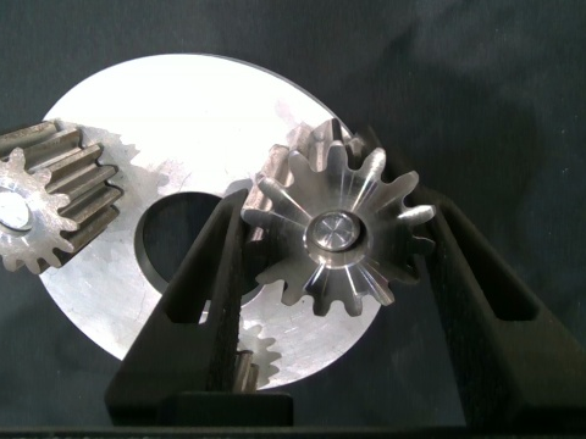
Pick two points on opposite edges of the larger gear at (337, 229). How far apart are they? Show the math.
Real span ≈ 4.6 cm
Endpoints: (263, 178), (412, 281)
Span in pixels = √((412 - 263)² + (281 - 178)²) = 181 px
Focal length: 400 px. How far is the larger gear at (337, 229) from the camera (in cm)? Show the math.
Depth = focal length · real span / span in pixels = 400 · 4.6 / 181 = 10.2 cm
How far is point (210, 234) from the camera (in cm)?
9.9
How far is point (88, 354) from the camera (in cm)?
18.2
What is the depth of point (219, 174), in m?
0.126
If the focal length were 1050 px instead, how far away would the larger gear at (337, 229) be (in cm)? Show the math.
Depth = focal length · real span / span in pixels = 1050 · 4.6 / 181 = 26.7 cm
